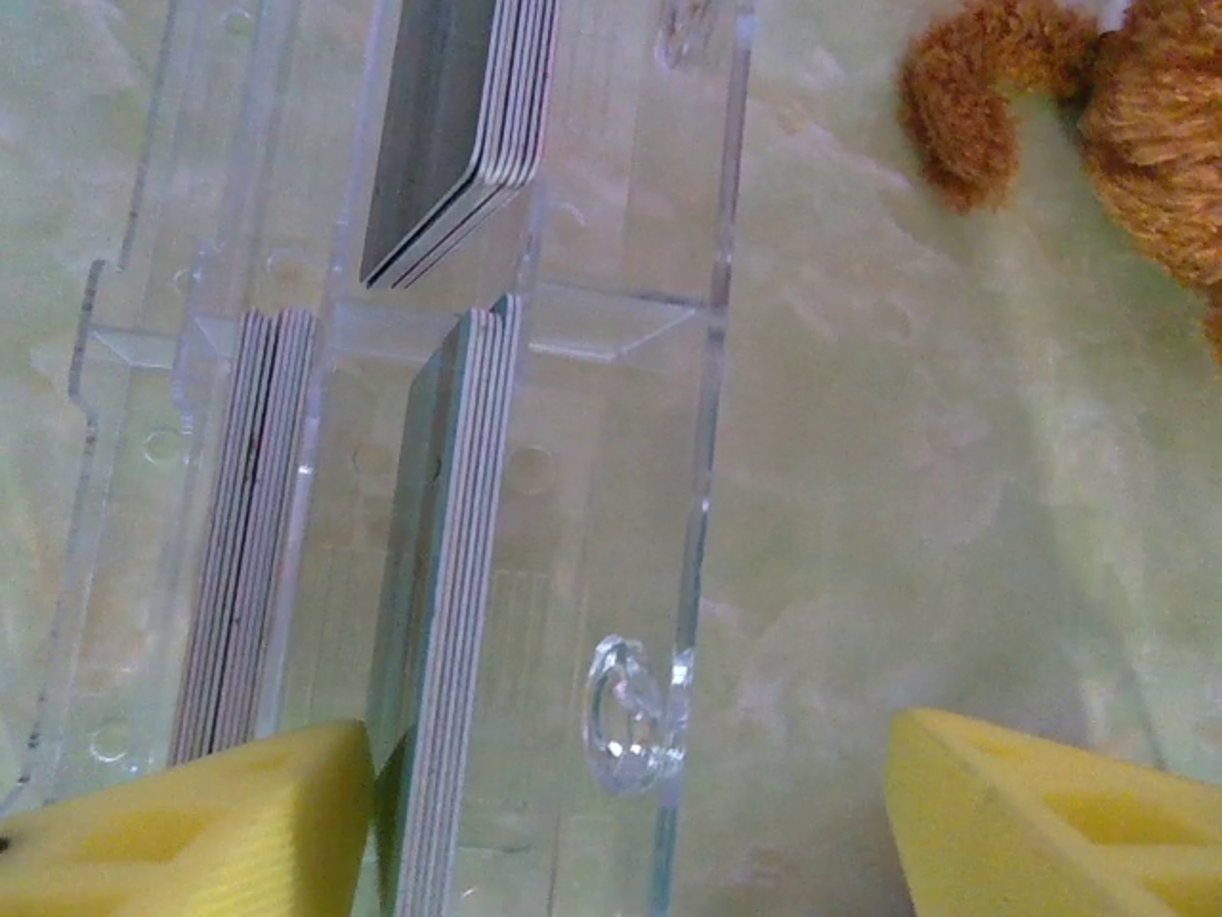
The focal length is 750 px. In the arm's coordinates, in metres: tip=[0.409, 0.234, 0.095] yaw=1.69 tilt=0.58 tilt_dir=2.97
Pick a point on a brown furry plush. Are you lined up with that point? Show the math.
Brown furry plush: pixel (1148, 81)
Spot straight below the gripper: (565, 659)
Gap right in the picture: about 0.121 m
Gap up in the picture: about 0.121 m
Picture right, in the arm's axes = (cos(yaw), sin(yaw)) = (cos(1.69), sin(1.69)) = (-0.119, 0.993)
Picture up, in the arm's axes = (-sin(yaw), cos(yaw)) = (-0.993, -0.119)
Move = gap right * picture right + gap up * picture up = 0.121 * (-0.119, 0.993) + 0.121 * (-0.993, -0.119) = (-0.135, 0.106) m
Target = tip + move = (0.409, 0.234) + (-0.135, 0.106) = (0.274, 0.340) m
Distance to move = sqrt((-0.135)^2 + 0.106^2) = 0.172 m
Lined up (within 0.02 m)? 0.172 >= 0.02, so no
